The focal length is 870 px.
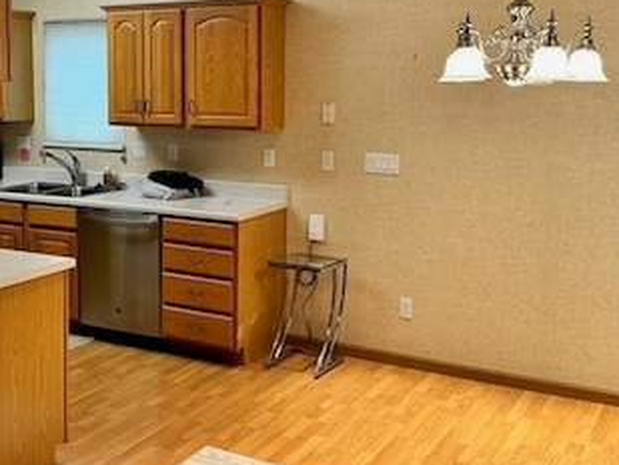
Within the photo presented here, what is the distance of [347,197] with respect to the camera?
5.08 meters

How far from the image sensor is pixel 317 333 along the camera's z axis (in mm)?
5304

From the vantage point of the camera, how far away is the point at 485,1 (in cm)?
461

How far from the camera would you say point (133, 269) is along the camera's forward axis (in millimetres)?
5119

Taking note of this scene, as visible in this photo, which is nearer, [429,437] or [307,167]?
[429,437]

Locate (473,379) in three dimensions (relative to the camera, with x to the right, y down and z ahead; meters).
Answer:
(0.87, 0.79, 4.92)

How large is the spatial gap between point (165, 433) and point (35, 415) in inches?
29.6

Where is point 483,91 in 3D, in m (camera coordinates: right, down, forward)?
(0.90, -0.74, 4.65)

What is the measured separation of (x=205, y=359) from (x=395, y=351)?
1088 mm

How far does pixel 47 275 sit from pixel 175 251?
1605 millimetres

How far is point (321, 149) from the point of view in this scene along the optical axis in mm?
5113

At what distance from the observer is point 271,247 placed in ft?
17.0

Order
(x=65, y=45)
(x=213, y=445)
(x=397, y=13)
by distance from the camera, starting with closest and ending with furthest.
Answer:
(x=213, y=445) → (x=397, y=13) → (x=65, y=45)

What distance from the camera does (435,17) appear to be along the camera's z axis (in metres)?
4.72

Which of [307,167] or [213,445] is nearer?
[213,445]

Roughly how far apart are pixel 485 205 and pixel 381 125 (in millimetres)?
715

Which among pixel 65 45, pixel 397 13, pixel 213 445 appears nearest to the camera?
pixel 213 445

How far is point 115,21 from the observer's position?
17.4 feet

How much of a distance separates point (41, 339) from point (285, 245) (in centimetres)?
214

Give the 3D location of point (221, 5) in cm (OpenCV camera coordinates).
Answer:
(-51, -132, 493)

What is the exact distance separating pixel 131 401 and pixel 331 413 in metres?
1.00

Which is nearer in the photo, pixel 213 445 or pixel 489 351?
pixel 213 445

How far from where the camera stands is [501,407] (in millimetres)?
4543
